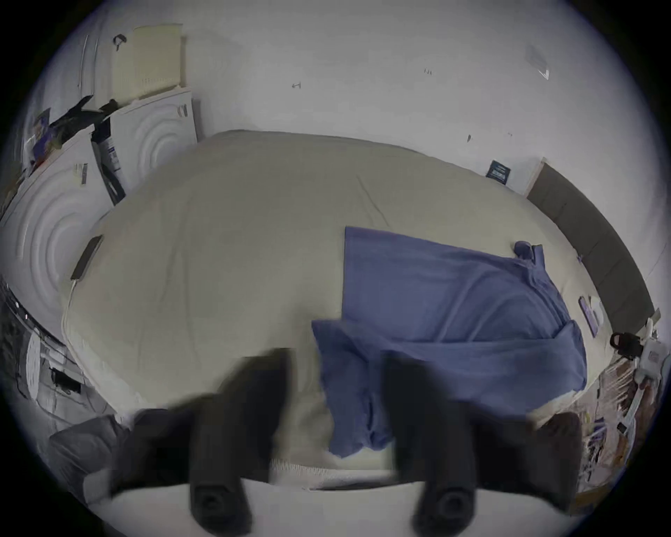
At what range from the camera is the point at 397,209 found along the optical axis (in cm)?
42.5

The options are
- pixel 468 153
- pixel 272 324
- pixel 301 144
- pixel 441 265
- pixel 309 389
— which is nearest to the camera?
pixel 309 389

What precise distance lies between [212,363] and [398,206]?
46.4 centimetres

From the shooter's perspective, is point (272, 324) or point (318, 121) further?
point (318, 121)

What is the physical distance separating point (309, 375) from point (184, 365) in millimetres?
158

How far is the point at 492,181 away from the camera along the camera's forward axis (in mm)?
873

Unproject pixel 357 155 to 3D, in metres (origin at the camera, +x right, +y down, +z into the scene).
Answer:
(0.082, -0.433, 0.668)

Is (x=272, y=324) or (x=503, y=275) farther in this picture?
(x=503, y=275)

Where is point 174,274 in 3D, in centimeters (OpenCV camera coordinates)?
(-26.3, 0.8, 25.3)

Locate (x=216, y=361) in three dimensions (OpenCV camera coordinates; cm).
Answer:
(-14.1, 10.8, 19.0)

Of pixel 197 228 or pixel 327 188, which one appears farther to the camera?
pixel 327 188

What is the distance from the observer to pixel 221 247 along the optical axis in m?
0.300

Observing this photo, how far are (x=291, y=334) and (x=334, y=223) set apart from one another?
0.723ft

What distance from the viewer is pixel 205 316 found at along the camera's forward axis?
0.728 feet

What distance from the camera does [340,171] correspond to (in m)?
0.528

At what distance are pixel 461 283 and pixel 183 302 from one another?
0.399 meters

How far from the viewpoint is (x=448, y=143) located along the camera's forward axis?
33.10 inches

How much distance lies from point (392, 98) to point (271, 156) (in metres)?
0.703

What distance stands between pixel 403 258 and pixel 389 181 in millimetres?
324

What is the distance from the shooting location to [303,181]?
46.4 centimetres

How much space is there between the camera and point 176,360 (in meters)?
0.178

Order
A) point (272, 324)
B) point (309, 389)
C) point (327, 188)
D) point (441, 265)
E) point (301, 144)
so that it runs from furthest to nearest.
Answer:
point (301, 144) → point (327, 188) → point (441, 265) → point (272, 324) → point (309, 389)

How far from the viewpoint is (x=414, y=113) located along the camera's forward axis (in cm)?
76.0
